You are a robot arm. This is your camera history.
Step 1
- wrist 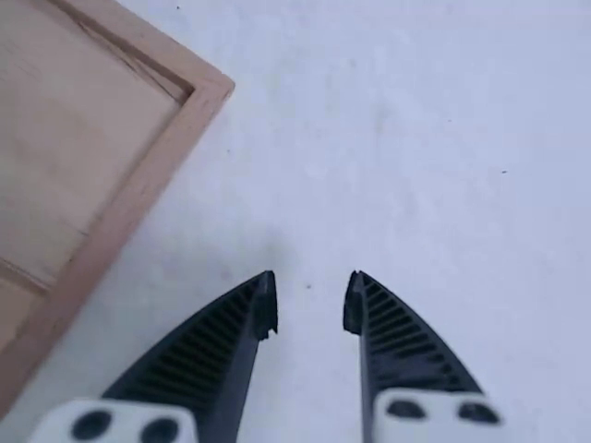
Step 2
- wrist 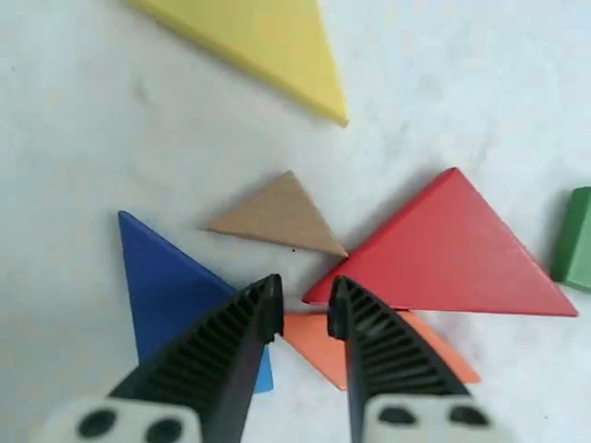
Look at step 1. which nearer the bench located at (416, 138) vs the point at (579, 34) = The bench located at (416, 138).
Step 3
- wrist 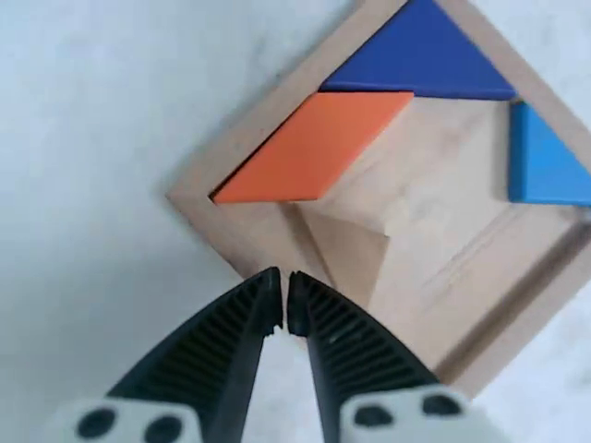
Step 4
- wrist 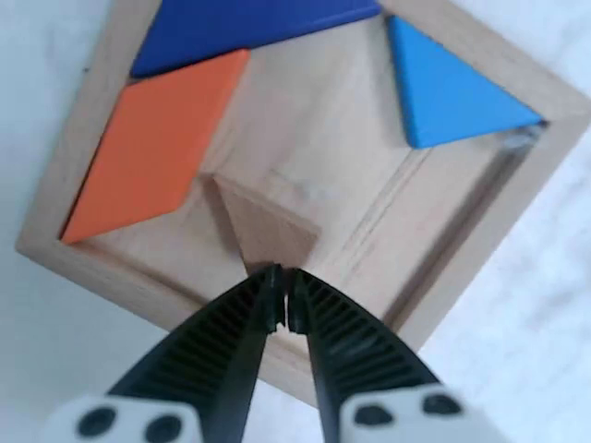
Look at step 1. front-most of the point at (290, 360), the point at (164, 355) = The point at (164, 355).
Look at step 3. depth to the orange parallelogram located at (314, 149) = 145 mm.
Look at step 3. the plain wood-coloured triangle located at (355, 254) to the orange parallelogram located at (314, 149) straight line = 41 mm.
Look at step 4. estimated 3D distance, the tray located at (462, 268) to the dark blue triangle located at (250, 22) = 93 mm.
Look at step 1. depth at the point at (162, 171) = 147 mm.
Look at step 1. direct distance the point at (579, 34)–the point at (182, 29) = 193 mm.
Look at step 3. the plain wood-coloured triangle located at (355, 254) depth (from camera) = 154 mm.
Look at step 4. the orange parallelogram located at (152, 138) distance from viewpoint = 119 mm.
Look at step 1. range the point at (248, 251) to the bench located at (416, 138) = 84 mm.
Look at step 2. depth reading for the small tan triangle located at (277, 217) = 146 mm.
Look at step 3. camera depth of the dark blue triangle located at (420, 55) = 148 mm.
